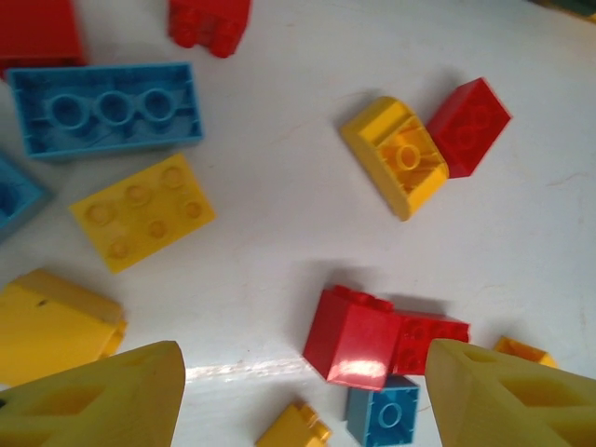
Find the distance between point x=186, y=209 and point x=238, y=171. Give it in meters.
roughly 0.038 meters
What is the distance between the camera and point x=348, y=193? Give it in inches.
About 8.0 inches.
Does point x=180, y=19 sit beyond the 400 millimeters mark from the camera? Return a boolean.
False
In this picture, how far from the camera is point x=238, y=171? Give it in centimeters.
18.0 centimeters.
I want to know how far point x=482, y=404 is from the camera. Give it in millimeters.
Roughly 66 millimeters from the viewpoint.
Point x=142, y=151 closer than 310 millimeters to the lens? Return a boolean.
True
